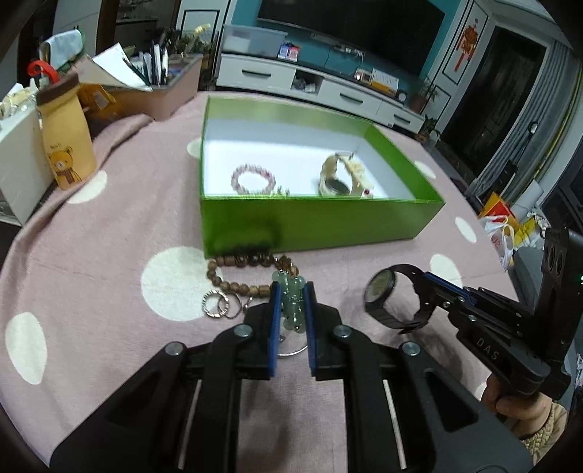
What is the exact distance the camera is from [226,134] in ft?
0.96

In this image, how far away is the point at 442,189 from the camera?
1.471ft

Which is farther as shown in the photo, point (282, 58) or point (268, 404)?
point (282, 58)

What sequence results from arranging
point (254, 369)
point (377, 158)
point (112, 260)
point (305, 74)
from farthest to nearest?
point (305, 74) → point (377, 158) → point (112, 260) → point (254, 369)

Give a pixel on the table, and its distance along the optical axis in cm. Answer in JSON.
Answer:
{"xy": [109, 218], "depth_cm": 17.5}

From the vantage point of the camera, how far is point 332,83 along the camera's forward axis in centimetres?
151.1

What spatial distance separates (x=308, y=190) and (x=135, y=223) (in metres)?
0.21

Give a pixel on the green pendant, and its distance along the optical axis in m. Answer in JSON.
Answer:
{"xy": [291, 297], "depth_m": 0.121}

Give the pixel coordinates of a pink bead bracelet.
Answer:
[253, 179]

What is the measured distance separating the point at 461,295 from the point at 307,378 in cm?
13.9

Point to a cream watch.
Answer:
(341,175)

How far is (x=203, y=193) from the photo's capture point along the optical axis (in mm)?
134

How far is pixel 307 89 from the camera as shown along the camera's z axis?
5.241 feet

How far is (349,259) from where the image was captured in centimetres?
23.1

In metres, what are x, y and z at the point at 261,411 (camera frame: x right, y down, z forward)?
(-0.021, 0.124, 0.123)

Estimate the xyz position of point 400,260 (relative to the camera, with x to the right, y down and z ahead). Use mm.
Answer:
(134, 30, 253)

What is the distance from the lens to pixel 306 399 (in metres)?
0.14

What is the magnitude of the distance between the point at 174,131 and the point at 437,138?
307.2cm

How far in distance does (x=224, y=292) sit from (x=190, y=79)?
42.6 centimetres

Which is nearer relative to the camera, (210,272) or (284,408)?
(284,408)

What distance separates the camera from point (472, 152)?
206.0cm
